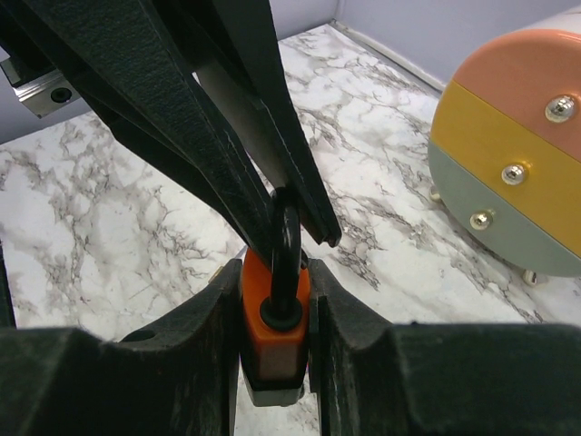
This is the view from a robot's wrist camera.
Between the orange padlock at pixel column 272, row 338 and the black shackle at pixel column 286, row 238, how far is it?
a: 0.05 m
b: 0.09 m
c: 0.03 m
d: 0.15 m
c
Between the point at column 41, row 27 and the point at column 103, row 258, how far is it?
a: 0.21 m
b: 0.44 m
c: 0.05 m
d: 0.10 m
b
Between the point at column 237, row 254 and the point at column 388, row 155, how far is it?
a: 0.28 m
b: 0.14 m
a
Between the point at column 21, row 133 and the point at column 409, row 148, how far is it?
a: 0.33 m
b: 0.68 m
b
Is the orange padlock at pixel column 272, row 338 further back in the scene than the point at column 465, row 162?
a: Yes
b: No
b
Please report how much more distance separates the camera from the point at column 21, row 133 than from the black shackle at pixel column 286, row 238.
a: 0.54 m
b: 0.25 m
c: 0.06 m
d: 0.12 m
a
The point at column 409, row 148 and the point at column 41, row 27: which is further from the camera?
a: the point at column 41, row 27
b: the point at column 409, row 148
b
